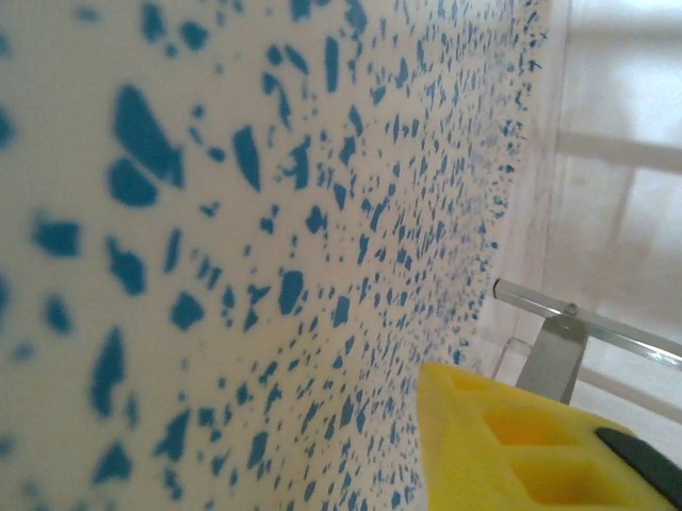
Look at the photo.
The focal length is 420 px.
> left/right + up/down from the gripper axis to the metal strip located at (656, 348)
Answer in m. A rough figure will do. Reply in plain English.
To line the gripper up with the metal strip located at (656, 348) in its own frame, it should move 0.20 metres right and 0.11 metres down.
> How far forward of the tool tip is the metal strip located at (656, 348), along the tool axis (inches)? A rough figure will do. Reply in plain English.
Along the gripper's pointing direction, the metal strip located at (656, 348) lies ahead of the fingertips by 5 inches.
